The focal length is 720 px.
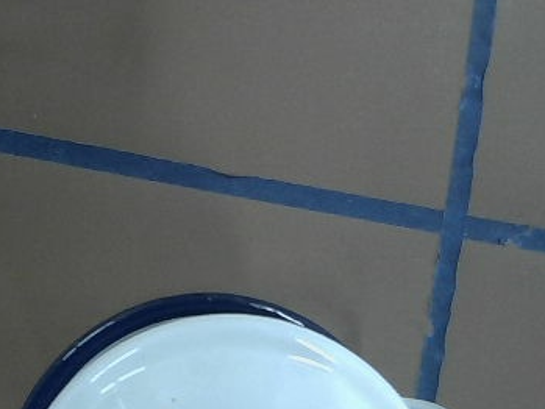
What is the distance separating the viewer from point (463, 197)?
311 mm

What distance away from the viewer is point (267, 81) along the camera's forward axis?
0.302 meters

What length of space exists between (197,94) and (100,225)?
2.65 inches

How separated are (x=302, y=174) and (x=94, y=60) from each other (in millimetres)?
98

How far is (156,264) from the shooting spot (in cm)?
29.3

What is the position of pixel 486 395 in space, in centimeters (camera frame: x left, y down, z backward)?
(-8.7, 7.8, -30.9)

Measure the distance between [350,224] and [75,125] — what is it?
0.394 feet

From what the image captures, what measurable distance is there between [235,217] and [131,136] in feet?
0.177

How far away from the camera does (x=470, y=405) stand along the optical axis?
30.8cm

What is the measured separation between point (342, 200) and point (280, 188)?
26mm

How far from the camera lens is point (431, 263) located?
1.012ft

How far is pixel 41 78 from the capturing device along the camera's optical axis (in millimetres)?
290

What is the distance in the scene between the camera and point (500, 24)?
0.317 meters

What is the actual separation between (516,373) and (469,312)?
31 millimetres

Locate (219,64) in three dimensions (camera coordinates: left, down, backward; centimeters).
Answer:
(2.2, -5.8, -30.0)

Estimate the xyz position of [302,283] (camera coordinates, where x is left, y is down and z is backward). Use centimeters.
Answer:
(-1.2, 3.2, -30.1)

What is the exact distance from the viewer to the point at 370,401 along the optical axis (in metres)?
0.179

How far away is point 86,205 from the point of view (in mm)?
290
